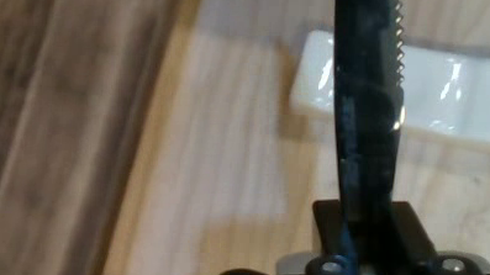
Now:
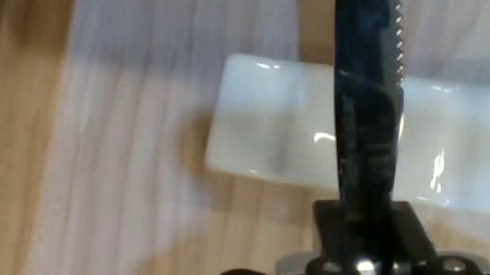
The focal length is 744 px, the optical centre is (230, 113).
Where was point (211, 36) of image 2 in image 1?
[297, 22]
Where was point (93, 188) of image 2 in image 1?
[206, 120]
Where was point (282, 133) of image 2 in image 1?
hidden
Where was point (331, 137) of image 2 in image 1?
hidden
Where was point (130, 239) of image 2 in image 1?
[230, 157]
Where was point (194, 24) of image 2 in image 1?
[286, 13]
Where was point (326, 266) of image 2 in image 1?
on the gripper
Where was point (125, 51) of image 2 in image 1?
[236, 29]
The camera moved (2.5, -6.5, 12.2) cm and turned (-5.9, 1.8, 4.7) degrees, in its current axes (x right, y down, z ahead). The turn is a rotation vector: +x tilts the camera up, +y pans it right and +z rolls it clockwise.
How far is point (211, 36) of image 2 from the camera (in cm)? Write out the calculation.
Match in image 1: (297, 22)
Lens distortion: small
Without the rotation = (297, 22) rotated by (5.9, -1.8, -4.7) degrees = (264, -61)
Shift in y = -61 - 36 = -97 px
Pixels from centre = -61 - 113 = -174 px
Depth = (focal length · move down - pixels from centre · move ahead) / shift = (744 · (-6.5) - (-174) · 12.2) / (-97) = (-4836 - (-2122.8)) / (-97) = -2713.2 / (-97) = 28.0 cm
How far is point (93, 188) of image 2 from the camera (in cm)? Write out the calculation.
Match in image 1: (206, 120)
Lens distortion: small
Without the rotation = (206, 120) rotated by (5.9, -1.8, -4.7) degrees = (180, 46)
Shift in y = 46 - 188 = -142 px
Pixels from centre = 46 - 113 = -67 px
Depth = (focal length · move down - pixels from centre · move ahead) / shift = (744 · (-6.5) - (-67) · 12.2) / (-142) = (-4836 - (-817.4)) / (-142) = -4018.6 / (-142) = 28.3 cm
